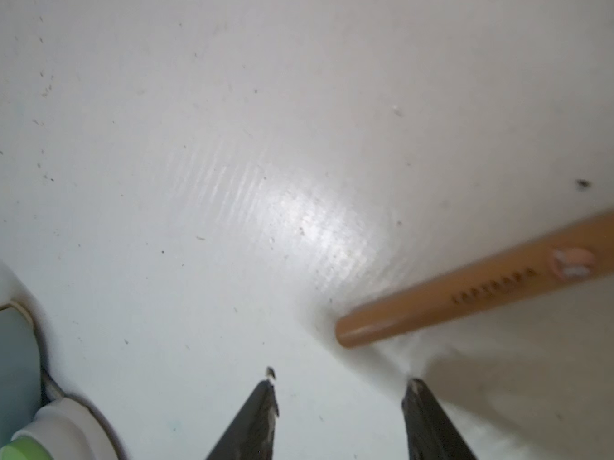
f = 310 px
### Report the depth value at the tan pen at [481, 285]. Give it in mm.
77 mm, roughly.

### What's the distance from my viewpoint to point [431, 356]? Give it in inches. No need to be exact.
It's about 4 in away.

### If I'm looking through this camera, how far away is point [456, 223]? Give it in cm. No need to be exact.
8 cm or so.

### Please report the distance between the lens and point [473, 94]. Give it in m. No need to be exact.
Approximately 0.07 m.

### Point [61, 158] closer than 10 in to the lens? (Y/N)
Y

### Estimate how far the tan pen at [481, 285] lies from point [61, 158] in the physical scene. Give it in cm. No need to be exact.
They're about 19 cm apart.

